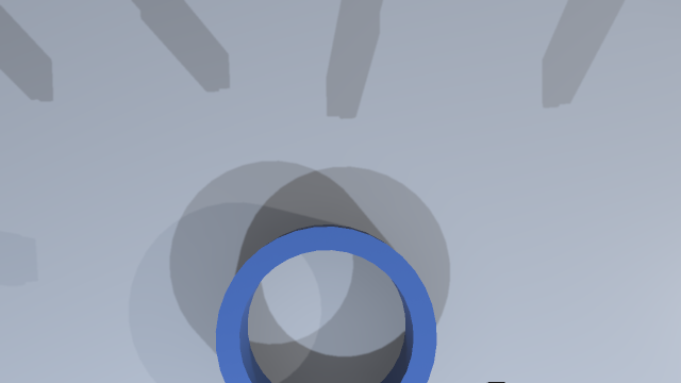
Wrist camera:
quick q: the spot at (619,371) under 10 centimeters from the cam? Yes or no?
no
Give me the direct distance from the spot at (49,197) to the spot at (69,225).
Estimated: 1.6 centimeters.
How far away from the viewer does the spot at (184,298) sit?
About 25.7 centimeters from the camera.
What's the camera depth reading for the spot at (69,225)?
Estimated at 25.7 centimeters.
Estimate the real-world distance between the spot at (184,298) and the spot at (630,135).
The distance is about 23.1 centimeters.
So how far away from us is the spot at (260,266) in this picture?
Maybe 23.4 centimeters.
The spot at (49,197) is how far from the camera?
Looks like 25.7 centimeters.
